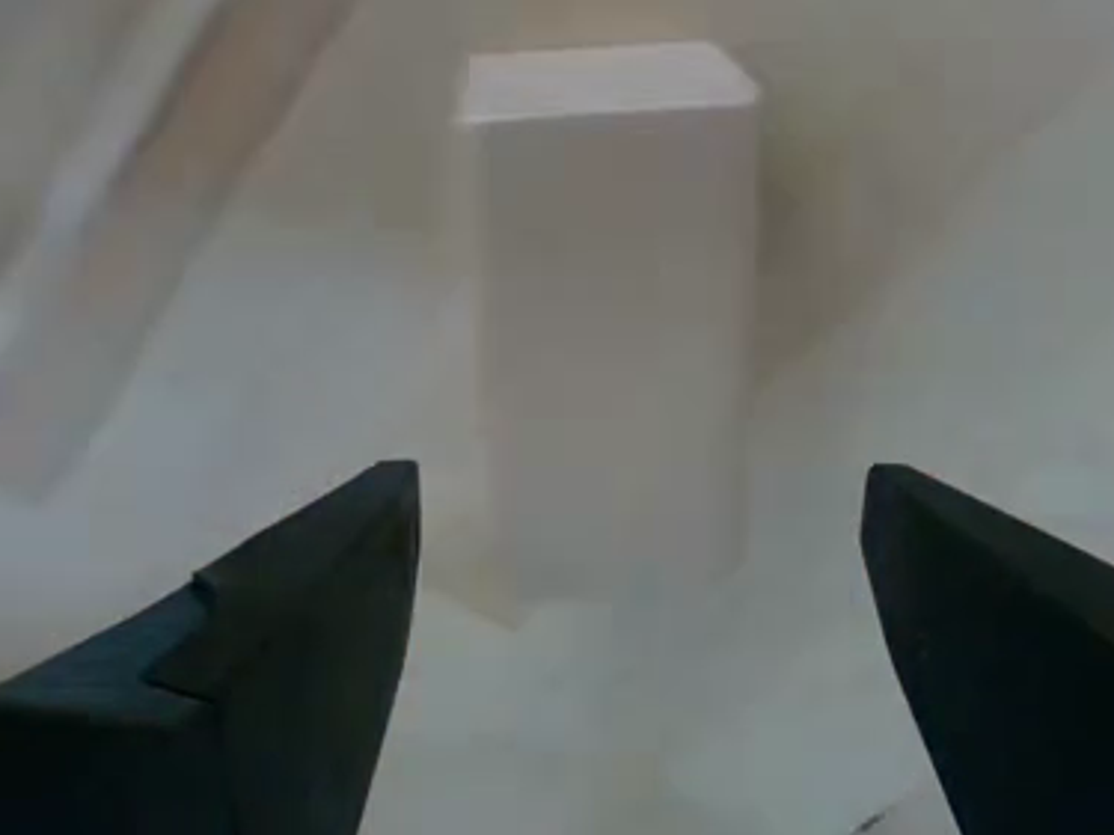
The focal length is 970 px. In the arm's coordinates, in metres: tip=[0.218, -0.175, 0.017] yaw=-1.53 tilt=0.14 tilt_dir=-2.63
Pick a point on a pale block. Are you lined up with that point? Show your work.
Pale block: at (607, 167)
Going straight down, the gripper lands at: (652, 478)
Gap right in the picture ≈ -0.005 m
Gap up in the picture ≈ 0.037 m
Picture right, in the arm's axes = (cos(yaw), sin(yaw)) = (cos(-1.53), sin(-1.53)) = (0.041, -0.999)
Picture up, in the arm's axes = (-sin(yaw), cos(yaw)) = (0.999, 0.041)
Move = gap right × picture right + gap up × picture up = -0.005 × (0.041, -0.999) + 0.037 × (0.999, 0.041) = (0.037, 0.007) m
Goal = tip + move = (0.218, -0.175) + (0.037, 0.007) = (0.255, -0.168) m
Length of the move = √(0.037² + 0.007²) = 0.038 m
Lined up (within 0.02 m)? 0.038 ≥ 0.02, so no
